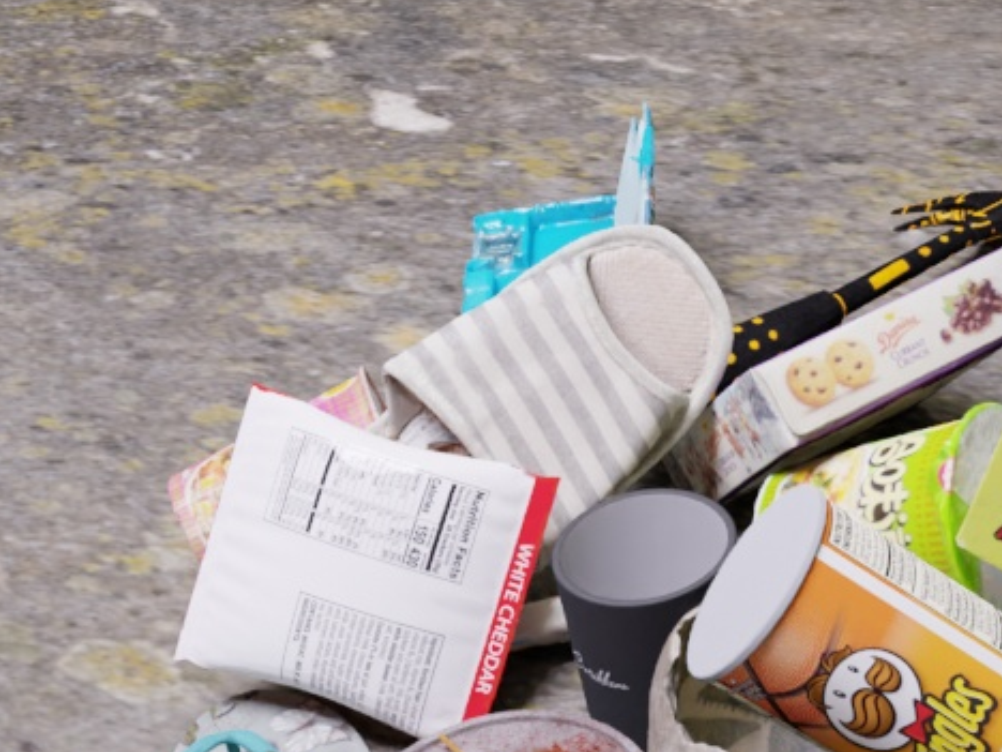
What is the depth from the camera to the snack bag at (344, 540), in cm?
85.9
